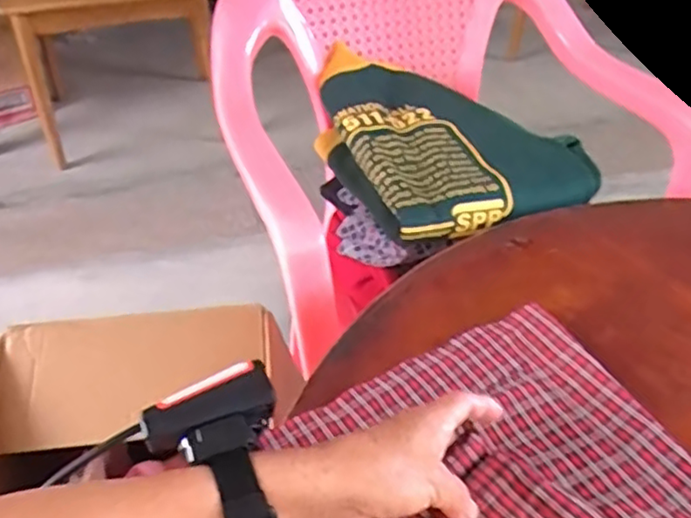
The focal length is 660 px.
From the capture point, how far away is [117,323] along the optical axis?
80.9 centimetres

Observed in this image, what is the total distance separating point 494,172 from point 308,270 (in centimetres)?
23.1

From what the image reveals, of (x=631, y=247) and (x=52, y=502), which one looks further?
(x=631, y=247)

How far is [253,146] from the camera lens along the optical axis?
68.6 centimetres

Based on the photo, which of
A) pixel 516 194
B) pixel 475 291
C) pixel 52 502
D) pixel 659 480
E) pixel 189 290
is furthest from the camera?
pixel 189 290

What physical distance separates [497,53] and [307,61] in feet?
4.215

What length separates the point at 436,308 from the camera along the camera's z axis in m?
0.554

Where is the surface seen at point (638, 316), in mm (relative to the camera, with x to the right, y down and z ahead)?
(244, 48, 547)

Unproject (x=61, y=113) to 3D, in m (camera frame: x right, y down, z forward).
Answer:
(-0.713, -0.365, 1.649)

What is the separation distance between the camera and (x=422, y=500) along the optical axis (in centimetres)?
36.1

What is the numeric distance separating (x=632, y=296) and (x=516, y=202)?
161mm

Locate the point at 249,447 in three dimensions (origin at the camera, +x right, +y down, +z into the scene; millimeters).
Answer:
(-50, 98, 341)

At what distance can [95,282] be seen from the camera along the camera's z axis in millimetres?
1301

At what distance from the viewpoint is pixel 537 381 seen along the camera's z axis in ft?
1.614

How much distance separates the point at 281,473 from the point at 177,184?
1.353 meters

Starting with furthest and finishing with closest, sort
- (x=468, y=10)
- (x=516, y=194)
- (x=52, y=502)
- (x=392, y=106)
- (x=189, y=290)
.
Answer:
(x=189, y=290) → (x=468, y=10) → (x=392, y=106) → (x=516, y=194) → (x=52, y=502)

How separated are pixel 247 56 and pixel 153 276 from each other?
0.682 m

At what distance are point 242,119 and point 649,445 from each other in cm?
48.8

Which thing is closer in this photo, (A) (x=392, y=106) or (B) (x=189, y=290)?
(A) (x=392, y=106)

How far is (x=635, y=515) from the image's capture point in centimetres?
41.2

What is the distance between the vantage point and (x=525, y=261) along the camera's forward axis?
593mm

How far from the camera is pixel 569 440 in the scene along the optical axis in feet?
1.492

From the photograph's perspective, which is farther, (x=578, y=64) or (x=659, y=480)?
(x=578, y=64)
